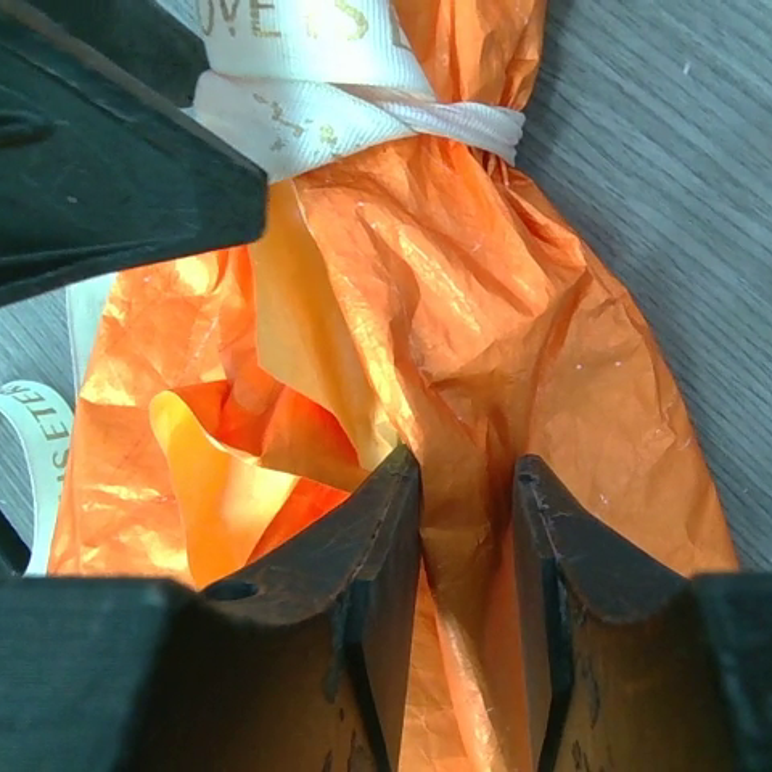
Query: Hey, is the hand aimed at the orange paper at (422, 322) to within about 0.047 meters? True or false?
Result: true
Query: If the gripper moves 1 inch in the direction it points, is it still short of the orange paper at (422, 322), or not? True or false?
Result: false
